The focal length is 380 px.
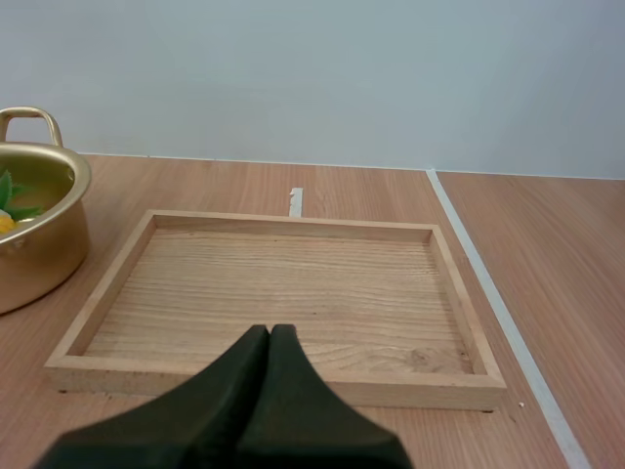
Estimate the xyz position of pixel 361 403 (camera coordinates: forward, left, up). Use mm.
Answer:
(221, -27, -97)

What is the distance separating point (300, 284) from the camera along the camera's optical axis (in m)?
0.292

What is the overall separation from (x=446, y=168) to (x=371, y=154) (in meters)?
0.097

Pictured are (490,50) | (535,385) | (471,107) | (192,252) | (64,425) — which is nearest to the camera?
(64,425)

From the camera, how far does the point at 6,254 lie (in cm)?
23.5

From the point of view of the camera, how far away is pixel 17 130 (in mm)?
444

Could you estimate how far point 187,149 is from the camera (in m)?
0.458

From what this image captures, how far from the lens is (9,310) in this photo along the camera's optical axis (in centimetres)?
26.1

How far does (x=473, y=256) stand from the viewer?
34.2 centimetres

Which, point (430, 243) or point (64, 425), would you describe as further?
point (430, 243)

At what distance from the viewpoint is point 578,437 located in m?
0.215

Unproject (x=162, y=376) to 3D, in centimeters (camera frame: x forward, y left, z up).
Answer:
(21.2, 8.6, -7.8)

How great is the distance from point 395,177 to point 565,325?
240 mm

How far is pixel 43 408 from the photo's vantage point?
21.4 centimetres

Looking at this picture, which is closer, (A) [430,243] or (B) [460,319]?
(B) [460,319]

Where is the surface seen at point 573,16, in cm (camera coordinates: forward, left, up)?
(36.3, -25.0, 21.5)

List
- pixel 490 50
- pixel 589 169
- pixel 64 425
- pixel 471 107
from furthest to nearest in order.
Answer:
pixel 589 169 > pixel 471 107 > pixel 490 50 > pixel 64 425

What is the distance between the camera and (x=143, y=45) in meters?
0.384

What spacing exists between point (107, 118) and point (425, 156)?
0.377 m

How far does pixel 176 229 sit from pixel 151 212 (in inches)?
0.98

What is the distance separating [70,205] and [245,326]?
0.476 ft

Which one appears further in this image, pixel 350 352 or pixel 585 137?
pixel 585 137

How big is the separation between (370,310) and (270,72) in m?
0.274
